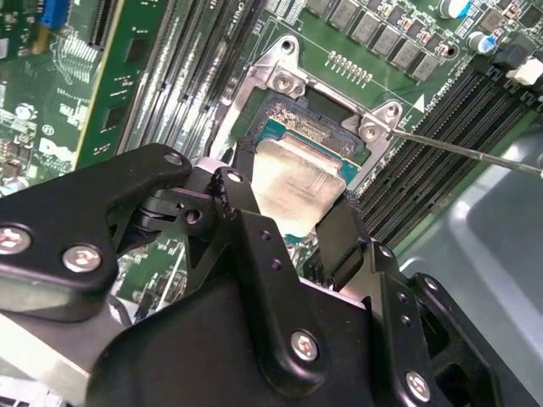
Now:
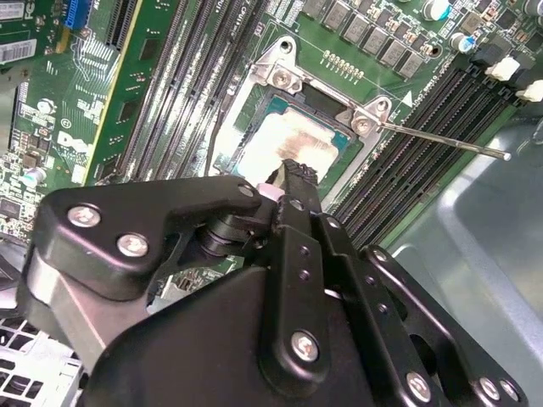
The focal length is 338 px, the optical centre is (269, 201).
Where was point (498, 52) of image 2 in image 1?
[523, 54]
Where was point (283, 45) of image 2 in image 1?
[285, 45]
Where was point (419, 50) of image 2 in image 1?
[434, 51]
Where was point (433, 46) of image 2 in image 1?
[448, 46]
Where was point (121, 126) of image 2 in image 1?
[107, 134]
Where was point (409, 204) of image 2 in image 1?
[418, 216]
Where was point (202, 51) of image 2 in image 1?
[195, 51]
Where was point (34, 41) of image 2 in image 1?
[5, 40]
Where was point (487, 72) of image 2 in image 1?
[509, 75]
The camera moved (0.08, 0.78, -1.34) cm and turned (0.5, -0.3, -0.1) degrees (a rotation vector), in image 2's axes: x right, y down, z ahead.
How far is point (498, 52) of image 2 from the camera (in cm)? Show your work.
Same point in image 1: (523, 54)
Lens distortion: small
With the camera's turn undone = (523, 54) rotated by (-0.5, 0.3, 0.1) degrees = (525, 57)
Parallax in x = 525 - 498 = 27 px
Pixels from centre = 525 - 269 = 256 px
Depth = (focal length * move right - pixels from centre * move ahead) / parallax = (338 * 0.08 - 256 * (-1.34)) / 27 = (27.04 - (-343.04)) / 27 = 370.08 / 27 = 13.7 cm
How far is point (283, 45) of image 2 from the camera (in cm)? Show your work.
Same point in image 1: (285, 45)
Lens distortion: small
With the camera's turn undone = (285, 45) rotated by (-0.5, 0.3, 0.1) degrees = (287, 49)
Parallax in x = 287 - 283 = 4 px, too small to triangulate
Estimated depth ~ 15.5 cm
